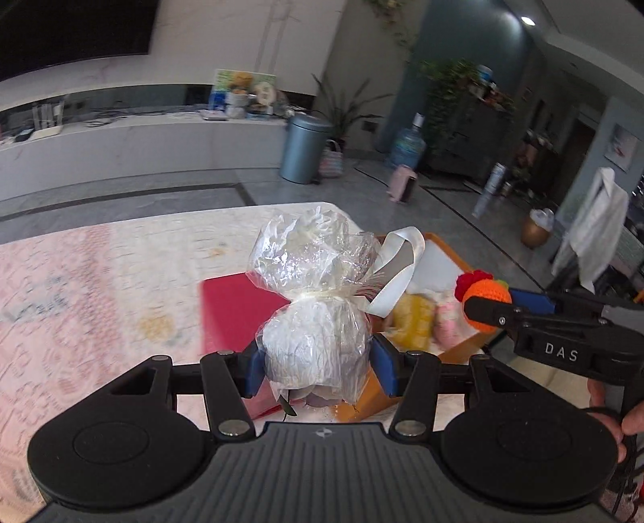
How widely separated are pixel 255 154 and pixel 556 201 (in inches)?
215.87

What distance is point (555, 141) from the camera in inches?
151.24

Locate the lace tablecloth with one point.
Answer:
(100, 282)

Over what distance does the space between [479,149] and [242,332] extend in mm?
3378

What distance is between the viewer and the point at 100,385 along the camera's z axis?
27.0 centimetres

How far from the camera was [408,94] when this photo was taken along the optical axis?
2211 millimetres

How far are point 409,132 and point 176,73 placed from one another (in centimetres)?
190.8

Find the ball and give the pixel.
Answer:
[486,293]

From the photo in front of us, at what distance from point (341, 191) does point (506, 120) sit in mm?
2511

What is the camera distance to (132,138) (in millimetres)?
1239

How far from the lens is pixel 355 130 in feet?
7.389

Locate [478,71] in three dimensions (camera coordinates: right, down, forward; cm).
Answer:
(147.8, -192.6, 213.4)

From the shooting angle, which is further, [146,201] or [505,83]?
[505,83]

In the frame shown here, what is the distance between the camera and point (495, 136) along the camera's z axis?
2.778 metres

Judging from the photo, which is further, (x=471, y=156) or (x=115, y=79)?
(x=471, y=156)

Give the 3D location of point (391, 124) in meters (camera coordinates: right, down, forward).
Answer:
(0.593, -1.296, 2.378)

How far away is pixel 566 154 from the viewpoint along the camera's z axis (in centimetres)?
386.9

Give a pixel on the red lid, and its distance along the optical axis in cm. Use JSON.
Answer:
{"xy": [232, 309], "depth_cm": 27.5}

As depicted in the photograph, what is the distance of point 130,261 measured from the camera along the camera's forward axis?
0.425 metres
